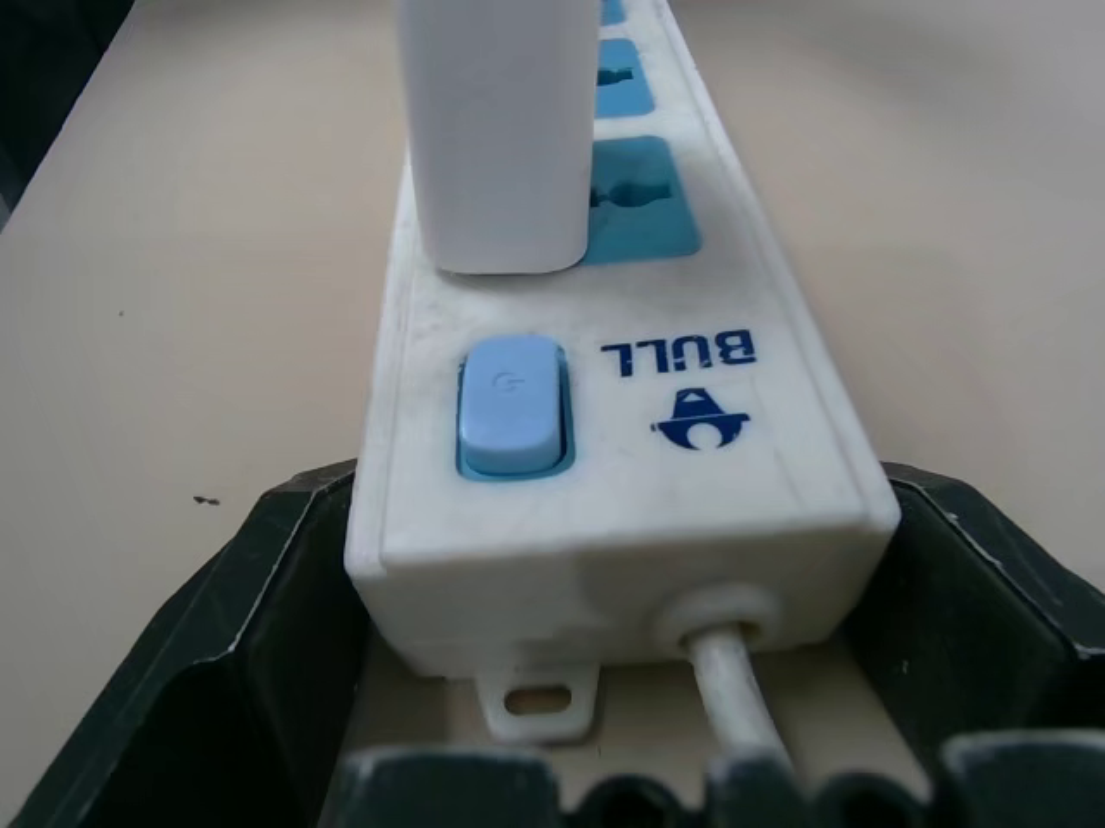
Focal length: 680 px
the blue switch @ (508, 423) est. width: 1.1 cm
sensor-to-blue switch @ (508, 423) distance: 7.2 cm
